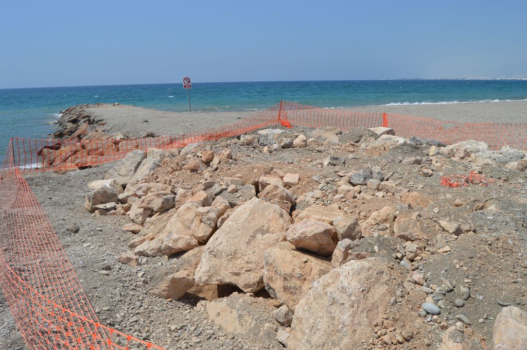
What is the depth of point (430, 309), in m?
3.291
